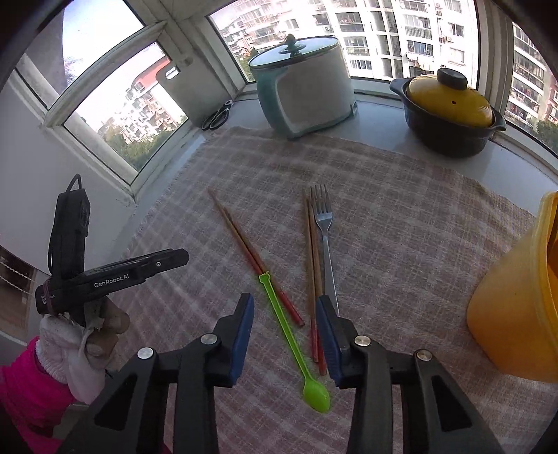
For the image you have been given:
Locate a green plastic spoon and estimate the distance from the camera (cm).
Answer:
[289, 335], 22.0 cm

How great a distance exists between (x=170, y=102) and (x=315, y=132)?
18.55 inches

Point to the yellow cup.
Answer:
[520,304]

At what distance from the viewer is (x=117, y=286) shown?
5.74 inches

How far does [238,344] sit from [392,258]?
0.198 metres

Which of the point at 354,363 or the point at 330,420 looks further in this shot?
the point at 330,420

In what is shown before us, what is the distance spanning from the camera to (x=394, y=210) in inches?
9.37

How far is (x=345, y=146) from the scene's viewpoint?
0.309m

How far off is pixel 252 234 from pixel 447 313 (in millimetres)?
266

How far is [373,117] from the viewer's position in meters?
0.324

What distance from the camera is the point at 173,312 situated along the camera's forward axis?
0.958 feet

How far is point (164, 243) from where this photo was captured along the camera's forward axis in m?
0.367

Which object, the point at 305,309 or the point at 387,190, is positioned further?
the point at 387,190

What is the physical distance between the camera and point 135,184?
50.0cm

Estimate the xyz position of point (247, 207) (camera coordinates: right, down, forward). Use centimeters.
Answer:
(-5.2, -5.5, 32.3)

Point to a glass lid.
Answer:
(295, 51)

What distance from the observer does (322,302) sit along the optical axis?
0.106 metres

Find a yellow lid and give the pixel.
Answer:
(450, 108)

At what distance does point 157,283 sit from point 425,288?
39.9 cm

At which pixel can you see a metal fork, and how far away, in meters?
(324, 231), 0.257 meters

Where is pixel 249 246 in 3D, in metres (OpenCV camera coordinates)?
(-0.042, 0.004, 0.286)

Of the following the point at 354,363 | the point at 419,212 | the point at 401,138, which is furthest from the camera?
the point at 401,138

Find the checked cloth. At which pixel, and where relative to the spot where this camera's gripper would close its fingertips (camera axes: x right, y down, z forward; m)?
(401,217), offset (0.145, -0.068, 0.102)
